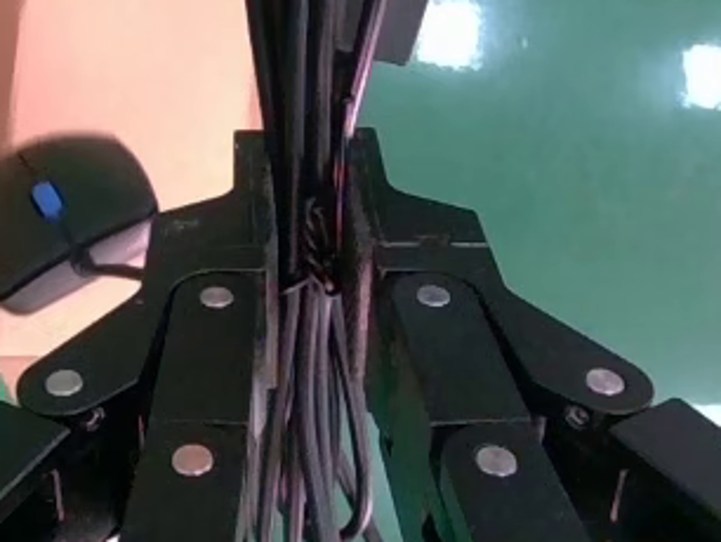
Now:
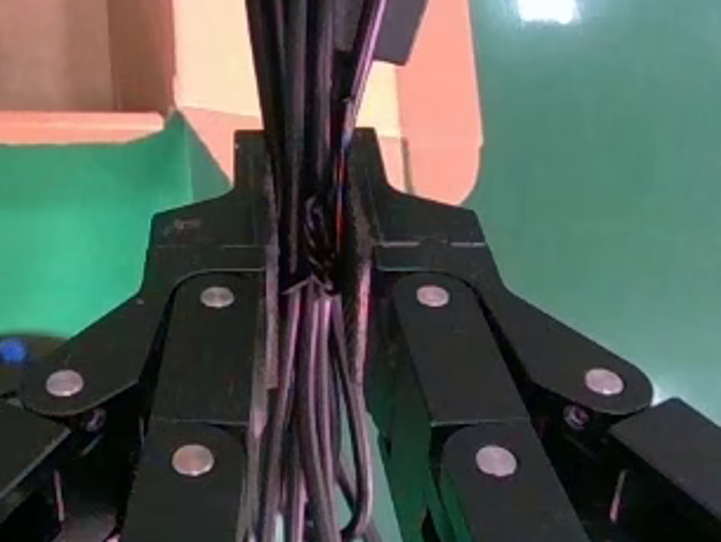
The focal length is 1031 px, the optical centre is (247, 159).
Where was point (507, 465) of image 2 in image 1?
on the gripper
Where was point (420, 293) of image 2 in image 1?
on the gripper
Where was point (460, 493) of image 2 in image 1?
on the gripper
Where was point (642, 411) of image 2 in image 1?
on the gripper
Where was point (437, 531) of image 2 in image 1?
on the gripper
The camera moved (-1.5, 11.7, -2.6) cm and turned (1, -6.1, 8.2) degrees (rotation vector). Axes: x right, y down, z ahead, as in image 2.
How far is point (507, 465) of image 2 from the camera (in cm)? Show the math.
In image 1: it moves with the camera, so can't triangulate
Depth ≈ 8.7 cm
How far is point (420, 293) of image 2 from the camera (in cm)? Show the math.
In image 1: it moves with the camera, so can't triangulate
Depth ≈ 11.3 cm
